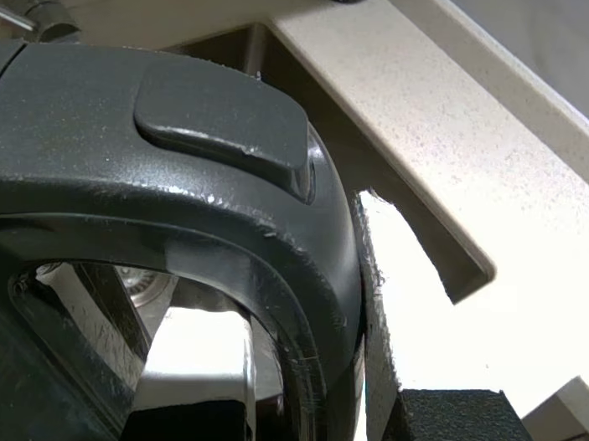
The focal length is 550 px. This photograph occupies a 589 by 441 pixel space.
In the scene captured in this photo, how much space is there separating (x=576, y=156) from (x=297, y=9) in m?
0.34

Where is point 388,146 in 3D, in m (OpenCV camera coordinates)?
(0.092, -0.073, 0.559)

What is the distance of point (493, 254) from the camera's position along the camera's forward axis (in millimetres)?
504

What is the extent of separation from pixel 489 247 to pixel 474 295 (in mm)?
56

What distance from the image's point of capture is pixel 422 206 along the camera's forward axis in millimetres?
531

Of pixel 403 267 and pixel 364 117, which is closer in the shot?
pixel 403 267

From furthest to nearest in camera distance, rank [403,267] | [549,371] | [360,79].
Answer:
1. [360,79]
2. [549,371]
3. [403,267]

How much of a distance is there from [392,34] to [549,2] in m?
0.17

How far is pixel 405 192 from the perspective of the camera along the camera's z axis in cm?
54.4

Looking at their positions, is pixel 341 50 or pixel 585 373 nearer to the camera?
pixel 585 373

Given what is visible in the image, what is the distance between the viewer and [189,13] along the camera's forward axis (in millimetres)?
601

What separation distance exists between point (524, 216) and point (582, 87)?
13.3 cm

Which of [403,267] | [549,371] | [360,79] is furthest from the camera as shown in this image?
[360,79]

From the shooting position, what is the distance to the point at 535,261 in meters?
0.51

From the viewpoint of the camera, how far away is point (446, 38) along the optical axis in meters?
0.63

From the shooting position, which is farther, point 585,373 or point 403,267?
point 585,373

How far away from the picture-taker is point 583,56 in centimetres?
53.0

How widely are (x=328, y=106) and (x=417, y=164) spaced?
0.378 feet

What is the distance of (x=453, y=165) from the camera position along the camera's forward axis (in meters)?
0.56

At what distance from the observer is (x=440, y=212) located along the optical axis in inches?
20.65

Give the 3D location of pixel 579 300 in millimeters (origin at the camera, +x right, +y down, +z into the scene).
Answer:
(247, 71, 491)

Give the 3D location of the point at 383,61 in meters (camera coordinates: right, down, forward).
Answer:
(0.098, -0.180, 0.634)

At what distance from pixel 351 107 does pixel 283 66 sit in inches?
4.01
